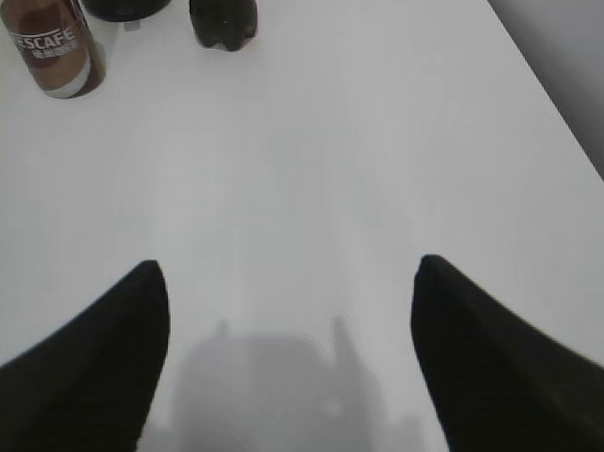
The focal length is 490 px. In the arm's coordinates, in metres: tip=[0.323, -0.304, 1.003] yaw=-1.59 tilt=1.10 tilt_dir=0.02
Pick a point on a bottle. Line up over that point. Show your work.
Bottle: pixel (41, 13)
Going straight down, the gripper lands at: (312, 435)
Error right in the image ≈ -0.165 m
Error up in the image ≈ 0.239 m
Image right, in the arm's axes = (cos(yaw), sin(yaw)) = (cos(-1.59), sin(-1.59)) = (-0.019, -1.000)
Image up, in the arm's axes = (-sin(yaw), cos(yaw)) = (1.000, -0.019)
Move = error right × image right + error up × image up = -0.165 × (-0.019, -1.000) + 0.239 × (1.000, -0.019) = (0.242, 0.160) m
Goal = tip + move = (0.323, -0.304) + (0.242, 0.160) = (0.565, -0.144) m
Distance to move = √(0.242² + 0.160²) = 0.290 m
Lined up before moving (within 0.02 m)? 0.290 ≥ 0.02, so no
